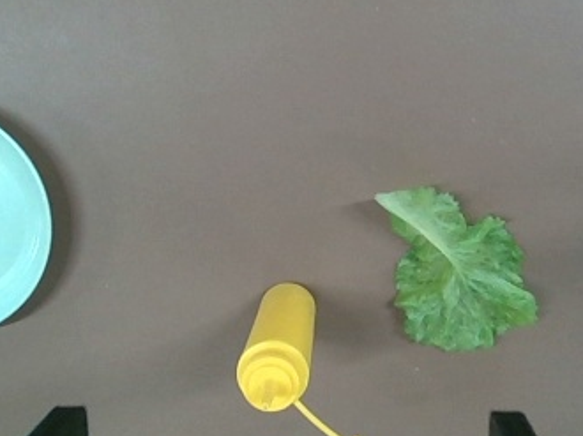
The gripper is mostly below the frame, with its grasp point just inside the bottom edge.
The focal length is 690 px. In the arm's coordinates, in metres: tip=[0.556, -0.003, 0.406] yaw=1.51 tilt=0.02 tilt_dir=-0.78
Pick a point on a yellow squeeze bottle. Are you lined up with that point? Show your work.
Yellow squeeze bottle: pixel (274, 366)
Going straight down, the gripper lands at: (327, 188)
Gap right in the image ≈ -0.033 m
Gap up in the image ≈ -0.094 m
Image right, in the arm's axes = (cos(yaw), sin(yaw)) = (cos(1.51), sin(1.51)) = (0.061, 0.998)
Image up, in the arm's axes = (-sin(yaw), cos(yaw)) = (-0.998, 0.061)
Move = gap right × image right + gap up × image up = -0.033 × (0.061, 0.998) + (-0.094) × (-0.998, 0.061) = (0.092, -0.039) m
Goal = tip + move = (0.556, -0.003) + (0.092, -0.039) = (0.648, -0.042) m
Length of the move = √(0.092² + (-0.039)²) = 0.100 m
Lined up (within 0.02 m)? 0.100 ≥ 0.02, so no
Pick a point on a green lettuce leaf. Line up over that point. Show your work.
Green lettuce leaf: pixel (460, 281)
Going straight down, the gripper lands at: (327, 188)
Gap right in the image ≈ 0.108 m
Gap up in the image ≈ -0.077 m
Image right, in the arm's axes = (cos(yaw), sin(yaw)) = (cos(1.51), sin(1.51)) = (0.061, 0.998)
Image up, in the arm's axes = (-sin(yaw), cos(yaw)) = (-0.998, 0.061)
Move = gap right × image right + gap up × image up = 0.108 × (0.061, 0.998) + (-0.077) × (-0.998, 0.061) = (0.083, 0.103) m
Goal = tip + move = (0.556, -0.003) + (0.083, 0.103) = (0.639, 0.100) m
Length of the move = √(0.083² + 0.103²) = 0.132 m
Lined up before moving (within 0.02 m)? 0.132 ≥ 0.02, so no
